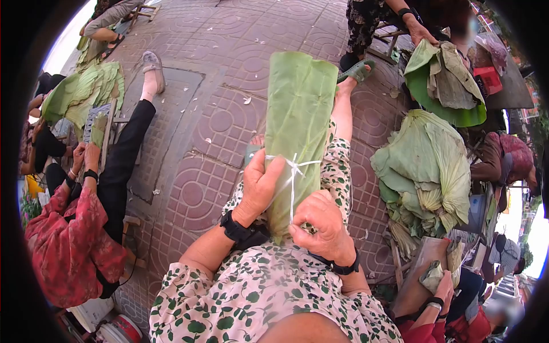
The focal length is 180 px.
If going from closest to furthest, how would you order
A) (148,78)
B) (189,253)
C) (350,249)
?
(350,249) < (189,253) < (148,78)

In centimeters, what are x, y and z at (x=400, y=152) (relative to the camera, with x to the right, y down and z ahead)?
(51.0, -12.4, 67.3)

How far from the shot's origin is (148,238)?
23.20 inches

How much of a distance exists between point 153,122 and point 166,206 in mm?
399

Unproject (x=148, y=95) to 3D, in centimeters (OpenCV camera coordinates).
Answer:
(-59.5, -36.0, 51.2)

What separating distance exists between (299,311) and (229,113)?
696mm

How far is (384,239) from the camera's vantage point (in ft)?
2.571

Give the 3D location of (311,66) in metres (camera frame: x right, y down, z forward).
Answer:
(0.039, -0.185, 0.245)

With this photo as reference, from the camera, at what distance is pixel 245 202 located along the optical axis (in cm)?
29.6

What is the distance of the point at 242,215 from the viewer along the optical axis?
29.2 centimetres

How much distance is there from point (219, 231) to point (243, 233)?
45mm

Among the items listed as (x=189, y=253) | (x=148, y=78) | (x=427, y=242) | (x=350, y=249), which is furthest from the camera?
(x=148, y=78)

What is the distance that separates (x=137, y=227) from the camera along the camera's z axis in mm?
577

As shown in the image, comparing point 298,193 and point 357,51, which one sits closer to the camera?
point 298,193

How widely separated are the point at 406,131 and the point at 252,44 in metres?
0.874

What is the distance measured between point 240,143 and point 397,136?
2.356 ft

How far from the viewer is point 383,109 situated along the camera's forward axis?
82.4 cm

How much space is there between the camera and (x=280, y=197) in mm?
308

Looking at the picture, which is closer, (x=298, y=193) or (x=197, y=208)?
(x=298, y=193)

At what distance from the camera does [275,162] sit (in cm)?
28.8

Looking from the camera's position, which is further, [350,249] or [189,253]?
[189,253]

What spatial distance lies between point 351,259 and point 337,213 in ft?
0.319

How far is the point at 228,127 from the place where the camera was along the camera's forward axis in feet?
2.166
